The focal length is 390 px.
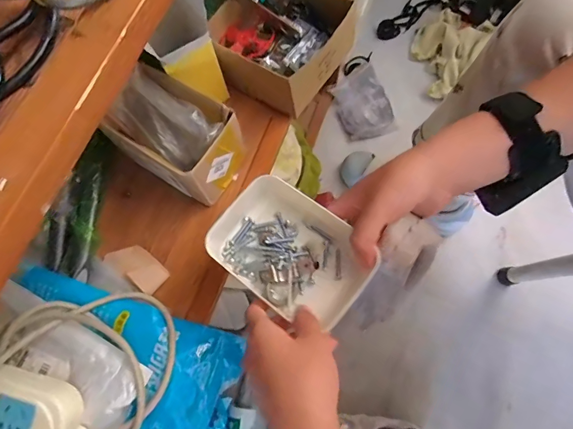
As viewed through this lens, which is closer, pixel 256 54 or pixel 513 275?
pixel 256 54

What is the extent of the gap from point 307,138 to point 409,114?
236 mm

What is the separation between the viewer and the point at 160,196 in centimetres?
45.5

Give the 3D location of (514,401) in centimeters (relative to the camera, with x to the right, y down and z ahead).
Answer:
(40.0, 32.8, 67.6)

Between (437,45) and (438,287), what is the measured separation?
528 mm

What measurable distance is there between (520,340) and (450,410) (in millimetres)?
177

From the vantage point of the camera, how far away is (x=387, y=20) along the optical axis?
2.931 feet

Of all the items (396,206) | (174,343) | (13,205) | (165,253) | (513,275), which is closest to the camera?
(13,205)

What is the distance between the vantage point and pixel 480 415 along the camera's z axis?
26.85 inches

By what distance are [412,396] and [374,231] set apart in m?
0.536

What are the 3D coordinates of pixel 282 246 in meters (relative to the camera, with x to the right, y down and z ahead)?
(-0.003, 0.029, 0.351)

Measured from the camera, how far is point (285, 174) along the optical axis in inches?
26.30

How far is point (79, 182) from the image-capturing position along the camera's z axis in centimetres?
44.1

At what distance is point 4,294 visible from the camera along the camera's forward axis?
1.289ft

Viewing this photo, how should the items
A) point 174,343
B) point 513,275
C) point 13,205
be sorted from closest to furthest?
point 13,205, point 174,343, point 513,275

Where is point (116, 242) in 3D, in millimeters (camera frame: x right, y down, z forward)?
(-192, 31, 436)

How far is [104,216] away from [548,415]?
0.768 meters

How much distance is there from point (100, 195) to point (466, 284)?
0.652m

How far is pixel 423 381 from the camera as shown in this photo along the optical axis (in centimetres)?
71.1

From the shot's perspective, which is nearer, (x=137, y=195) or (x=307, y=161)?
(x=137, y=195)

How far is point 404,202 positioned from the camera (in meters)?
0.310

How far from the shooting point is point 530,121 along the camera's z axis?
279 mm

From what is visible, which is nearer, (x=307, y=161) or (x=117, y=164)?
(x=117, y=164)
